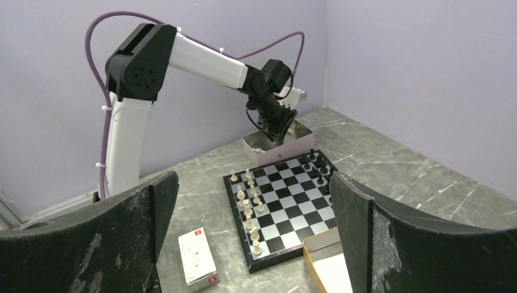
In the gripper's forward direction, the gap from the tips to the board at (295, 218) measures 6.4 inches.
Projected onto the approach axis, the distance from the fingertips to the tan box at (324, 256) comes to 3.1 inches.
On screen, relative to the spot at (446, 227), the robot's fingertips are higher.
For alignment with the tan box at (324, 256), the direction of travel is right.
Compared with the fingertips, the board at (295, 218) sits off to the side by 2.9 inches right.
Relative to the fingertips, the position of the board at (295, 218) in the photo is lower.
